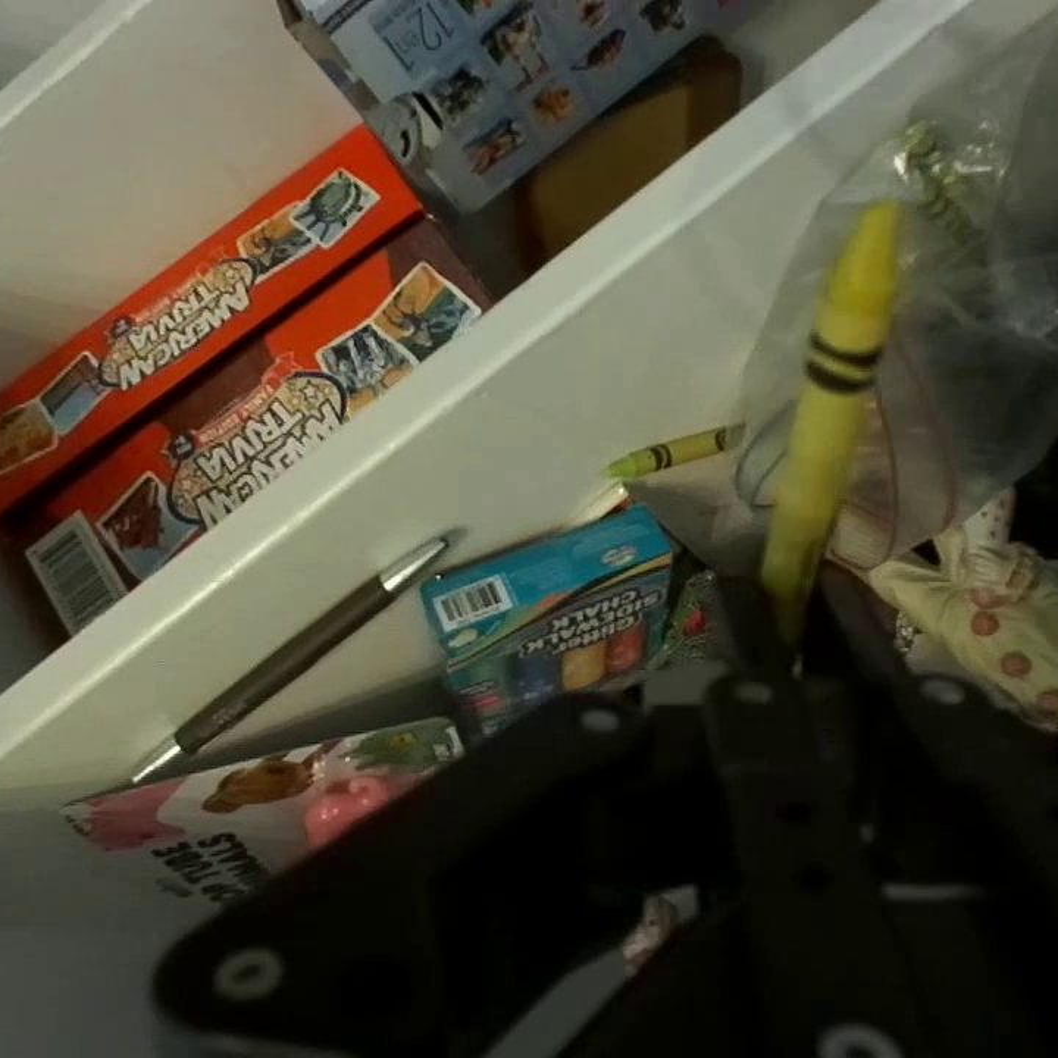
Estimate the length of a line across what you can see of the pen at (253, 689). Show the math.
Real span ≈ 13.9 cm
Edges: (135, 782), (455, 531)
Apparent span = √((455 − 135)² + (782 − 531)²) = 407 px
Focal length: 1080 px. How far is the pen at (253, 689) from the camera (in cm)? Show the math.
Depth = focal length × real span / apparent span = 1080 × 13.9 / 407 = 36.9 cm
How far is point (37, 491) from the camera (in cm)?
53.5
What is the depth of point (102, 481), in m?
0.533
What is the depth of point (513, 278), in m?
0.595
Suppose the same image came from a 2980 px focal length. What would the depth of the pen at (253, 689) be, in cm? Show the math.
Depth = focal length × real span / apparent span = 2980 × 13.9 / 407 = 101.8 cm
